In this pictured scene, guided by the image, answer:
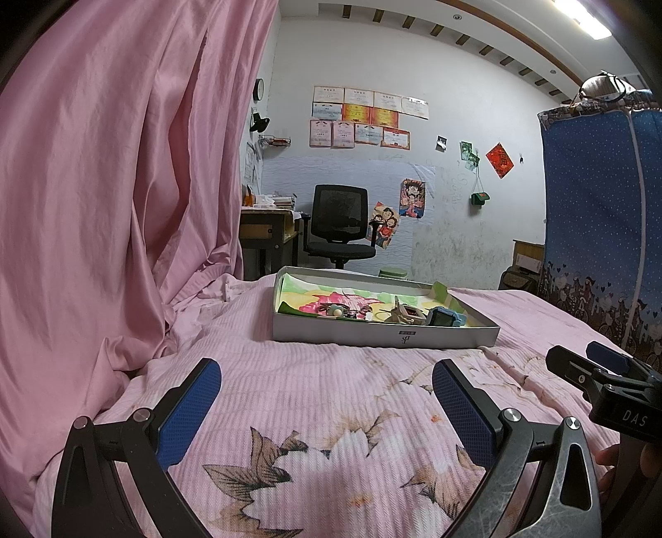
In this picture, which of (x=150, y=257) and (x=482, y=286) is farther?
(x=482, y=286)

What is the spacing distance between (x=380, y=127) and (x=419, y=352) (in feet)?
7.852

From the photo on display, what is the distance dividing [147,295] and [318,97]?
2.431 meters

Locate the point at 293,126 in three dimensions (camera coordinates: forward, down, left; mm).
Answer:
(2005, -1496, 310)

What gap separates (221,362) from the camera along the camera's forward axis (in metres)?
0.223

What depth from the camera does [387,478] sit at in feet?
0.363

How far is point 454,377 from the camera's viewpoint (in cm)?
8.6

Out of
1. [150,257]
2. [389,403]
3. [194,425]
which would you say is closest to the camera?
[194,425]

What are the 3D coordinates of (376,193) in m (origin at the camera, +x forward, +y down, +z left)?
(2.197, -0.868, -0.459)

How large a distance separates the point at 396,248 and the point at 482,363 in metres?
2.148

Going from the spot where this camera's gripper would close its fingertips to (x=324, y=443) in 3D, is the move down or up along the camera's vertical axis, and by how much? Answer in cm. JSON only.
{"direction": "down", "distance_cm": 6.1}

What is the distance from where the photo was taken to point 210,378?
0.099 m

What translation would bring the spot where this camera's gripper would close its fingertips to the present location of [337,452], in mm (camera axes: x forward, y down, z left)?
(1, 64, -7)

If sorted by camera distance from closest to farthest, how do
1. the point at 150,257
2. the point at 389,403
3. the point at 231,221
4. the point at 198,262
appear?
1. the point at 389,403
2. the point at 150,257
3. the point at 198,262
4. the point at 231,221

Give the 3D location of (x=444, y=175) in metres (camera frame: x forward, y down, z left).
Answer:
(2.149, -1.114, -1.158)

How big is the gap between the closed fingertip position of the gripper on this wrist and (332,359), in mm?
116

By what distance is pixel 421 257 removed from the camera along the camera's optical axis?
2.354 m

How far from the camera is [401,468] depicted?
116 mm

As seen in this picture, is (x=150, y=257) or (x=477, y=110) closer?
(x=150, y=257)

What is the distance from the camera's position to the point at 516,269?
149.2 cm

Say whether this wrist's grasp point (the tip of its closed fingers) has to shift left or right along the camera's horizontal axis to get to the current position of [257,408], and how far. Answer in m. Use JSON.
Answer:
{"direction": "left", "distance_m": 0.049}

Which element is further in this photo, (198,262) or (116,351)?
(198,262)

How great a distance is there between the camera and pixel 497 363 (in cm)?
27.8

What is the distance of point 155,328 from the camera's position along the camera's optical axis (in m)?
0.352

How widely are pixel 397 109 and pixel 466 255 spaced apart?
64.20 inches

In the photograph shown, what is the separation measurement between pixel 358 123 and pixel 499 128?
171.4 centimetres

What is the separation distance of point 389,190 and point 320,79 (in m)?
1.346
